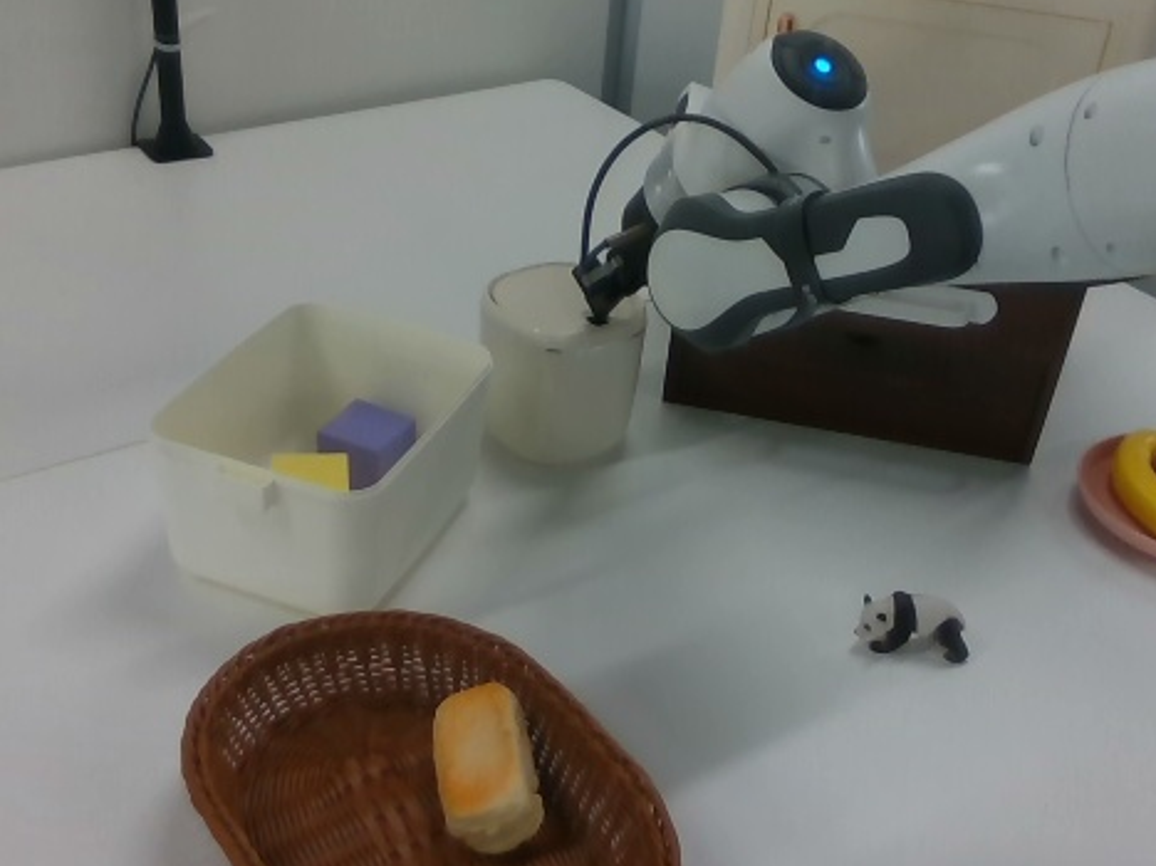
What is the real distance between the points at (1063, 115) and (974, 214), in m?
0.067
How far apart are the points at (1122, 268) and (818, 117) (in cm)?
24.7
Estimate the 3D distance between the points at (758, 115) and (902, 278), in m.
0.193
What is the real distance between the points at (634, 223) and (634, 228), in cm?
0.4
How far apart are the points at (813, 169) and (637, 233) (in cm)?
18.6
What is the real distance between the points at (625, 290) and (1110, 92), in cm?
50.8
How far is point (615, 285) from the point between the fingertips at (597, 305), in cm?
5.0
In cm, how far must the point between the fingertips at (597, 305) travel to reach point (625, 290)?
7.2
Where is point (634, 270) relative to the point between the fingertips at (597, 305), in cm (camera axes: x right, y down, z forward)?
2.8, -1.7, -10.0
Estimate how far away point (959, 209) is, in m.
0.804
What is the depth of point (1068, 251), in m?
0.791
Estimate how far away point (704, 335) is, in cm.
96.0
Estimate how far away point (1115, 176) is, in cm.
74.5
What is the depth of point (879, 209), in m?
0.833
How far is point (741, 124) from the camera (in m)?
0.987
